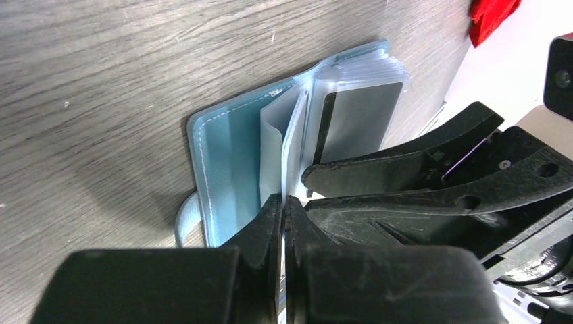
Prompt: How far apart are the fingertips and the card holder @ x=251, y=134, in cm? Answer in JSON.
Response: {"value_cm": 4}

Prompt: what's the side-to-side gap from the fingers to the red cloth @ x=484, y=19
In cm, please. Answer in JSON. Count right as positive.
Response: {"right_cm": 26}

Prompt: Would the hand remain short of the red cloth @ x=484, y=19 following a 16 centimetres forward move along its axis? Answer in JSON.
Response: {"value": true}

